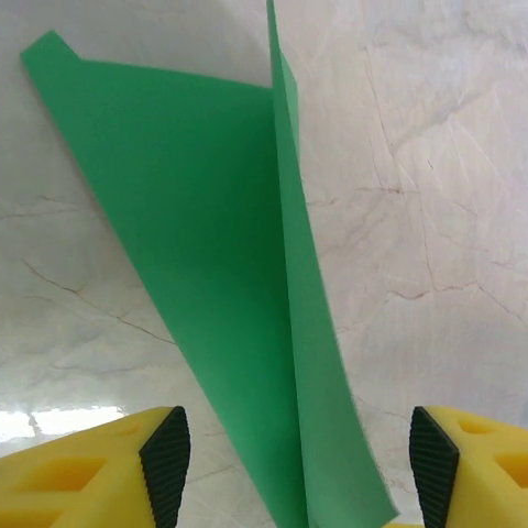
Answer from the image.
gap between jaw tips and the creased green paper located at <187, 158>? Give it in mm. 85 millimetres
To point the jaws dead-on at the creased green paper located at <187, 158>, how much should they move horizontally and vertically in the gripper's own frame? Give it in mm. left: 33 millimetres, up: 44 millimetres
